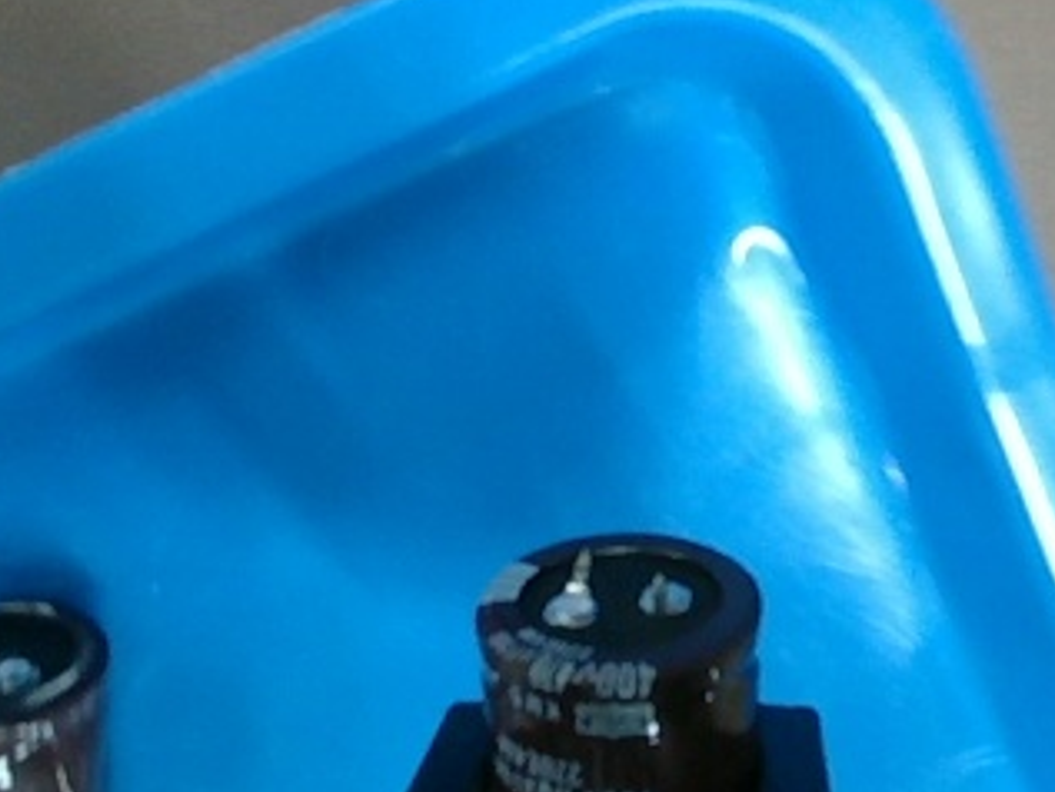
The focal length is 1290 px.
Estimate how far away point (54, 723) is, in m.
0.16
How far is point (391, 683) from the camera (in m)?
0.19
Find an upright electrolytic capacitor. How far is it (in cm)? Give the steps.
Pixel: (617, 777)
Endpoints: (494, 783), (760, 783)
Size in pixels = 760 - 494 = 266 px
Physical size ~ 2.8 cm
Distance = focal length * physical size / size in pixels = 1290 * 2.8 / 266 = 13.6 cm
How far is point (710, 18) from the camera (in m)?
0.14
